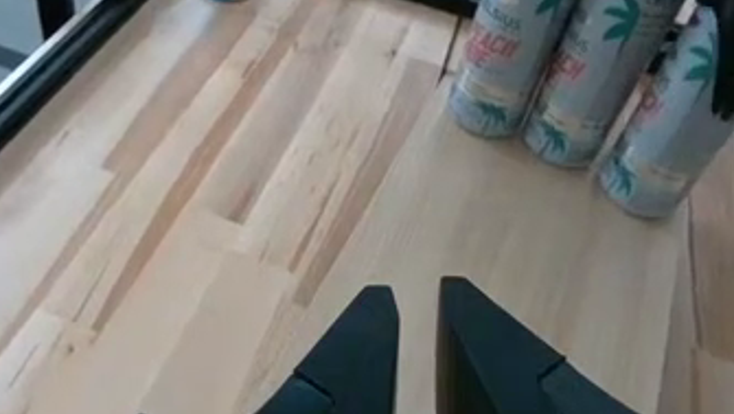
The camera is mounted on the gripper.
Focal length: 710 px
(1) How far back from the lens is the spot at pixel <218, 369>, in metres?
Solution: The camera is 0.42 metres from the spot at pixel <218, 369>.
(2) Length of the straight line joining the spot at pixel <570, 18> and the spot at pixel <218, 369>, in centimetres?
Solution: Estimated: 31 centimetres.
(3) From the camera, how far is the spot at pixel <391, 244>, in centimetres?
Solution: The camera is 45 centimetres from the spot at pixel <391, 244>.
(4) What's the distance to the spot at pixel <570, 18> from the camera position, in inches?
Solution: 18 inches or so.
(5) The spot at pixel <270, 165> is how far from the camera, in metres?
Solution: Close to 0.54 metres.
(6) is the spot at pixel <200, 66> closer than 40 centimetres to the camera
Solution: No
